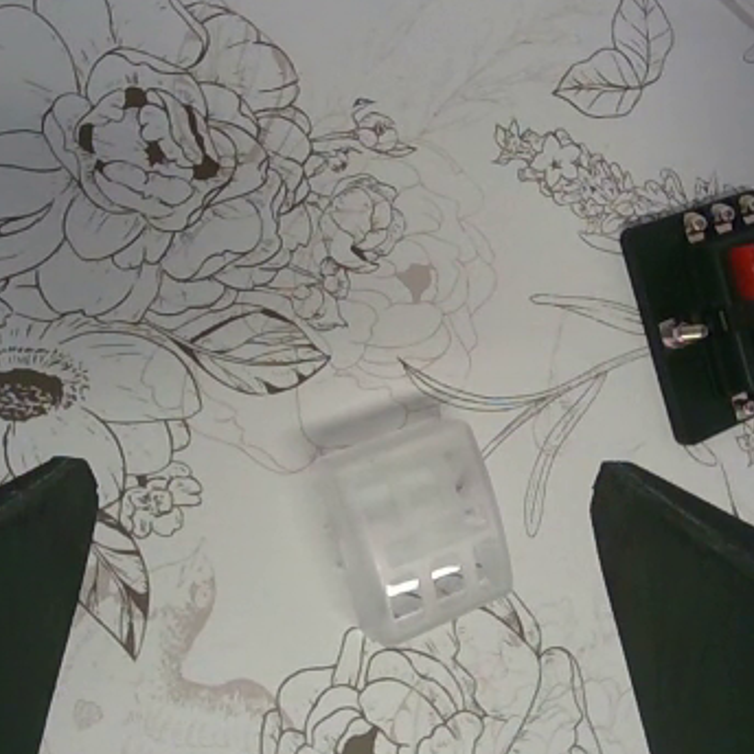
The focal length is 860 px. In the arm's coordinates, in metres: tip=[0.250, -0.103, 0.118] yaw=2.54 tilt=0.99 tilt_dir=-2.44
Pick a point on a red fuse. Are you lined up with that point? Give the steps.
Red fuse: pixel (748, 277)
Going straight down, the gripper lands at: (188, 455)
Offset right in the image ≈ 0.197 m
Offset up in the image ≈ 0.063 m
Image right, in the arm's axes = (cos(yaw), sin(yaw)) = (cos(2.54), sin(2.54)) = (-0.824, 0.566)
Image up, in the arm's axes = (-sin(yaw), cos(yaw)) = (-0.566, -0.824)
Move = offset right × image right + offset up × image up = 0.197 × (-0.824, 0.566) + 0.063 × (-0.566, -0.824) = (-0.198, 0.060) m
Goal = tip + move = (0.250, -0.103) + (-0.198, 0.060) = (0.052, -0.043) m
Distance to move = √((-0.198)² + 0.060²) = 0.207 m
Lined up (within 0.02 m)? 0.207 ≥ 0.02, so no
